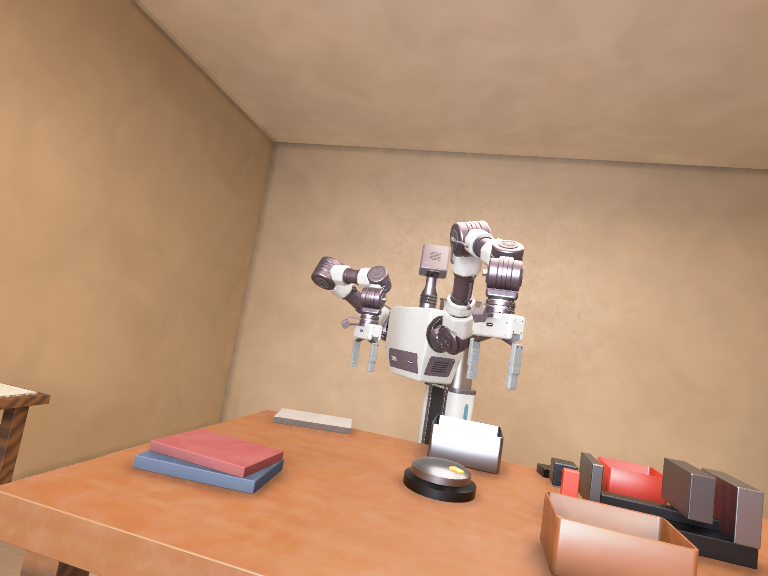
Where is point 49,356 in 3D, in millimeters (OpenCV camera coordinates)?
(-1693, 347, 2177)

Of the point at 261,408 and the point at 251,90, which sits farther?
the point at 261,408

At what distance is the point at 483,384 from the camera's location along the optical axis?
3.306 m

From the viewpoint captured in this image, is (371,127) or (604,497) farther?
(371,127)

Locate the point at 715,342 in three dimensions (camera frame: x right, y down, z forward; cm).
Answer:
(231.8, 38.1, 300.9)

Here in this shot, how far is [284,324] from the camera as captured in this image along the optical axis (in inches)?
146.89

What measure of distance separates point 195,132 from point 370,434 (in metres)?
2.614

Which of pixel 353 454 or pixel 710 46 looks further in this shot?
pixel 710 46

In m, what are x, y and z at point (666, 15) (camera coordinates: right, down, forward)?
(1.253, -1.209, 1.909)

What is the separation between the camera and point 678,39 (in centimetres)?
203.2

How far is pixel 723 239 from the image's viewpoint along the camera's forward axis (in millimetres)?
3087

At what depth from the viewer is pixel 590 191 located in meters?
3.332

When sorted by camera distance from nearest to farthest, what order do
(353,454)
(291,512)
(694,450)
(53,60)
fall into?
(291,512), (353,454), (53,60), (694,450)

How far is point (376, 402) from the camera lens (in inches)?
136.40

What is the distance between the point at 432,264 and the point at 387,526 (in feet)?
3.295

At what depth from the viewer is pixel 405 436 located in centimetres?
337.8

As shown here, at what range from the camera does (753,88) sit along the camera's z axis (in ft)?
7.472

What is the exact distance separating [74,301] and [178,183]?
1.020 meters

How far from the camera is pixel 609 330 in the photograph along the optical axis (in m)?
3.166

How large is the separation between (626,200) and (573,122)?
82.5cm

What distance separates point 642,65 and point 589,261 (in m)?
1.417

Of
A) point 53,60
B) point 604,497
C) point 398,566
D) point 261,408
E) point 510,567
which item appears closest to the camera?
point 398,566

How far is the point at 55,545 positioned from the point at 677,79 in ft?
9.912
